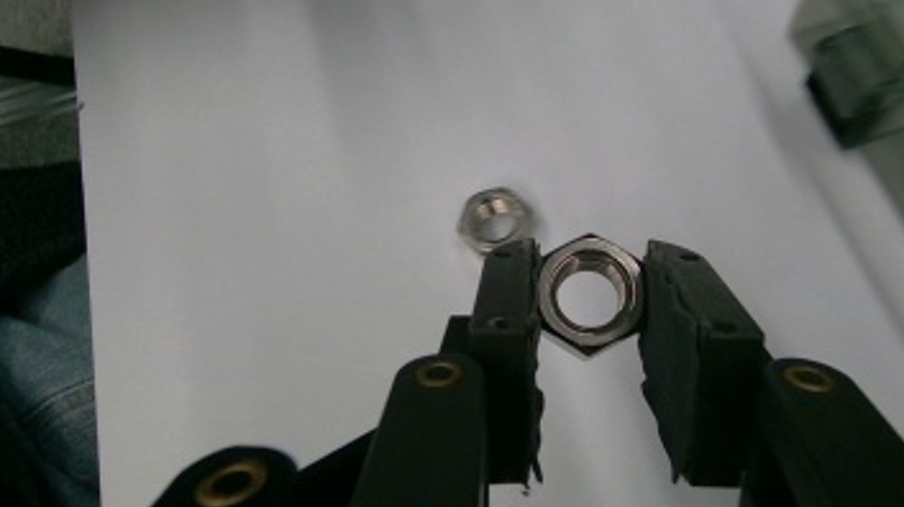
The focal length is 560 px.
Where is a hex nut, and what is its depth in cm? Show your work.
Position in the image: (492, 203)
Edge pixels: (459, 233), (524, 205)
Apparent span = √((524 − 459)² + (233 − 205)²) = 71 px
Physical span ≈ 2.3 cm
Distance = focal length × physical span / apparent span = 560 × 2.3 / 71 = 18.1 cm
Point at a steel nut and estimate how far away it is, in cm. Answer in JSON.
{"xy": [592, 254], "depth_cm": 11.1}
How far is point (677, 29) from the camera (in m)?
0.201
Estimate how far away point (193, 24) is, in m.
0.227
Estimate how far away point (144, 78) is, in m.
0.220
